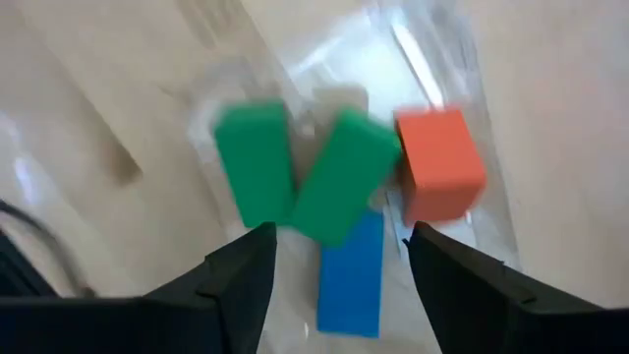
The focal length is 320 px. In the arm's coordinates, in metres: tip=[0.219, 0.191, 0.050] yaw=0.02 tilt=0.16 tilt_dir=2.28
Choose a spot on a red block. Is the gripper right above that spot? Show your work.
Red block: at (444, 178)
Spot straight below the gripper: (349, 204)
Offset right in the image ≈ 0.037 m
Offset up in the image ≈ 0.014 m
Image right, in the arm's axes = (cos(yaw), sin(yaw)) = (cos(0.02), sin(0.02)) = (1.000, 0.020)
Image up, in the arm's axes = (-sin(yaw), cos(yaw)) = (-0.020, 1.000)
Move = offset right × image right + offset up × image up = 0.037 × (1.000, 0.020) + 0.014 × (-0.020, 1.000) = (0.037, 0.015) m
Target = tip + move = (0.219, 0.191) + (0.037, 0.015) = (0.256, 0.206) m
Length of the move = √(0.037² + 0.015²) = 0.040 m
Lined up (within 0.02 m)? 0.040 ≥ 0.02, so no
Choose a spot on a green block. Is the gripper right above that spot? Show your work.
Green block: at (359, 156)
Spot straight below the gripper: (349, 204)
Offset right in the image ≈ 0.003 m
Offset up in the image ≈ 0.022 m
Image right, in the arm's axes = (cos(yaw), sin(yaw)) = (cos(0.02), sin(0.02)) = (1.000, 0.020)
Image up, in the arm's axes = (-sin(yaw), cos(yaw)) = (-0.020, 1.000)
Move = offset right × image right + offset up × image up = 0.003 × (1.000, 0.020) + 0.022 × (-0.020, 1.000) = (0.003, 0.022) m
Target = tip + move = (0.219, 0.191) + (0.003, 0.022) = (0.222, 0.213) m
Length of the move = √(0.003² + 0.022²) = 0.022 m
Lined up (within 0.02 m)? 0.022 ≥ 0.02, so no
